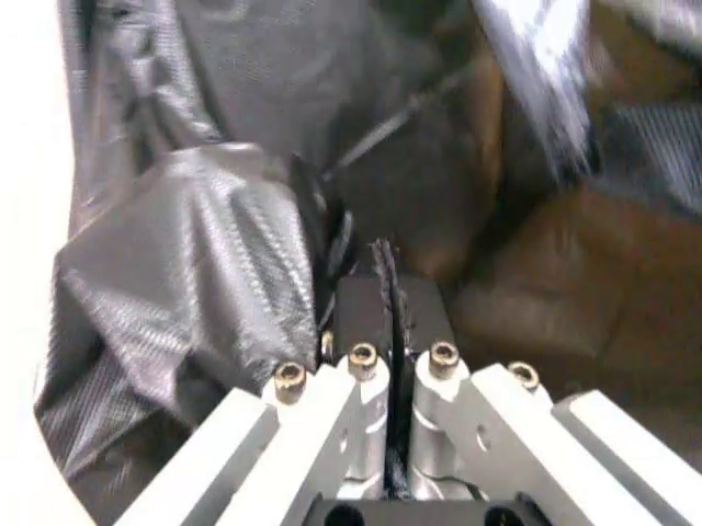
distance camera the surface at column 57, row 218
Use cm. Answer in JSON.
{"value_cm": 18.5}

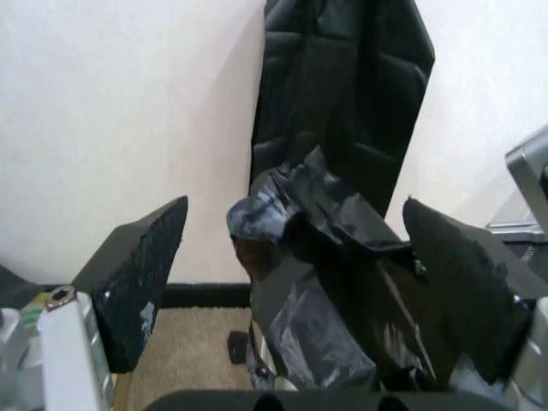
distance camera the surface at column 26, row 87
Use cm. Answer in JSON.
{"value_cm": 39.4}

